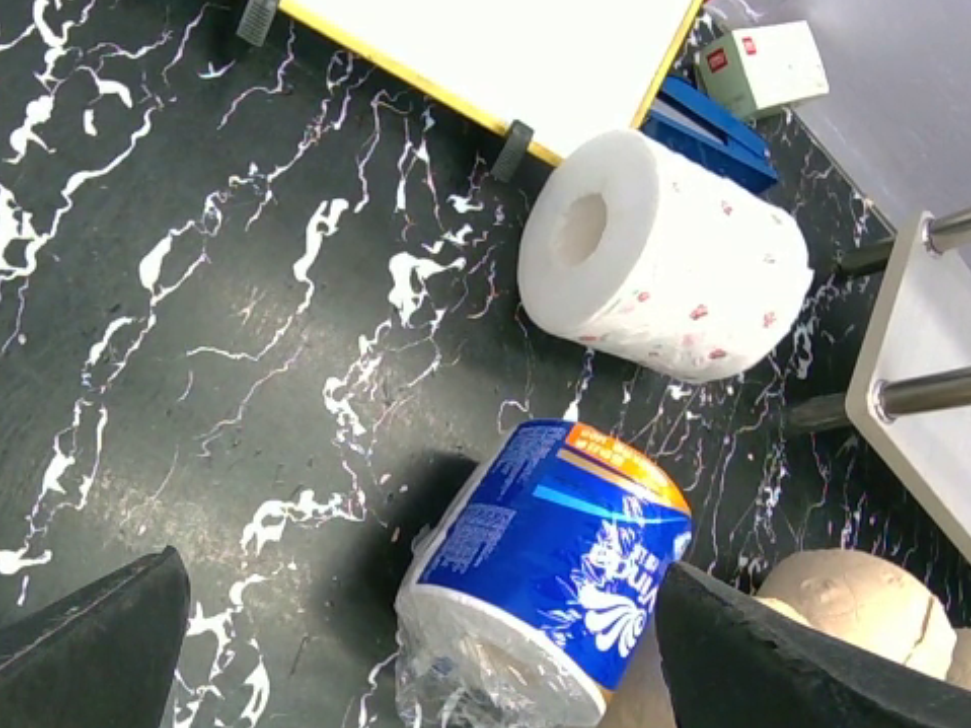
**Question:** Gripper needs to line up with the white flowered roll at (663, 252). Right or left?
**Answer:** right

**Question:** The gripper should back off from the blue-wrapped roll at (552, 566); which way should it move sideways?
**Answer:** left

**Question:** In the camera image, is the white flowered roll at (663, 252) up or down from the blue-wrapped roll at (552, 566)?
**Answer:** up

